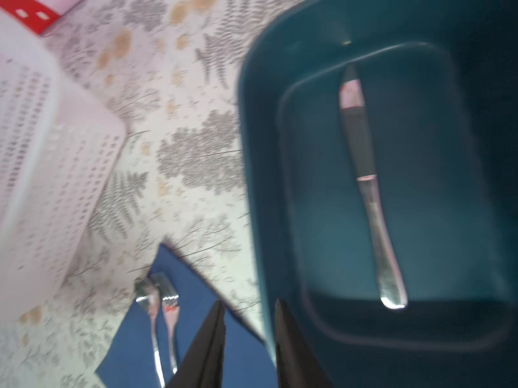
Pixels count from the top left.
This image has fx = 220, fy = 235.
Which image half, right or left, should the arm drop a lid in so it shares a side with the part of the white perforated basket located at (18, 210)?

left

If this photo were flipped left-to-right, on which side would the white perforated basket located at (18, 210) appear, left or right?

right

